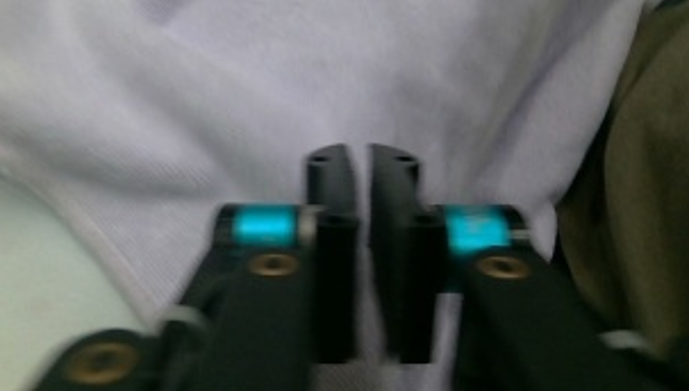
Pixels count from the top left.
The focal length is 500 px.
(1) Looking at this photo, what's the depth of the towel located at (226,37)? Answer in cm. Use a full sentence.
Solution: The depth of the towel located at (226,37) is 15.3 cm.
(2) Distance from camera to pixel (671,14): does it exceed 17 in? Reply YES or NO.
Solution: NO
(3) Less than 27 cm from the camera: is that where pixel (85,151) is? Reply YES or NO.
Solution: YES
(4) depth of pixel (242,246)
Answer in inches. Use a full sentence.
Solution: The camera sees pixel (242,246) at a depth of 3.1 in.
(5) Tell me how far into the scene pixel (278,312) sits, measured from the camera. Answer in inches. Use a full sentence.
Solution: Relative to the camera, pixel (278,312) sits at a depth of 2.4 in.
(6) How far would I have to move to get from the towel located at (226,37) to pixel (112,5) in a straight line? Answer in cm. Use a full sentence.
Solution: Pixel (112,5) lies at a distance from the towel located at (226,37) of about 3.7 cm.
